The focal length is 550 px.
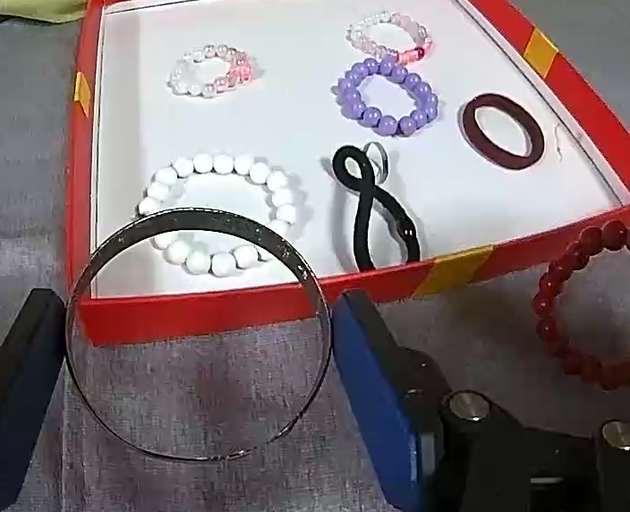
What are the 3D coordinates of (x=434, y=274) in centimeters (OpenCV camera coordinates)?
(4.5, 0.8, 20.3)

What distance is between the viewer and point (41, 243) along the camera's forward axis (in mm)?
219

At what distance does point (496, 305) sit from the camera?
217mm

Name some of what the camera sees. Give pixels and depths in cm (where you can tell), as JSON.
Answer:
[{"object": "dark red ring", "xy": [504, 132]}, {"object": "purple bead bracelet", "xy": [387, 98]}, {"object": "white bead bracelet", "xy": [223, 164]}, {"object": "silver bangle", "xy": [141, 427]}, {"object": "black hair tie", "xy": [374, 212]}, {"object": "red tray", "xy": [598, 140], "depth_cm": 26.9}]

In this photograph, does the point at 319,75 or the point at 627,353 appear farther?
the point at 319,75

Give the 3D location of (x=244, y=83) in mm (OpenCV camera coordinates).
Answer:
(-37, -94, 287)

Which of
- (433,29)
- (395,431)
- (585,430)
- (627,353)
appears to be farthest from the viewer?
(433,29)

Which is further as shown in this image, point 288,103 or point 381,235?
point 288,103

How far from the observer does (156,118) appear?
0.267 m

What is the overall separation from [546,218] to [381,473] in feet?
0.627

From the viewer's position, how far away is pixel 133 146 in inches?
9.96

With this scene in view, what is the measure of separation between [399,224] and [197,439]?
118 mm

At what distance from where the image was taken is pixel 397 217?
0.759 ft

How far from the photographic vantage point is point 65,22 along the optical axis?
1.102 ft

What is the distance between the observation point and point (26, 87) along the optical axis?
286 millimetres

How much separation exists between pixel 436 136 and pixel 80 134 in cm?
17.5

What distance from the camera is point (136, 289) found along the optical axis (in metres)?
0.204

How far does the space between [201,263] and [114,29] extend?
20.5 cm
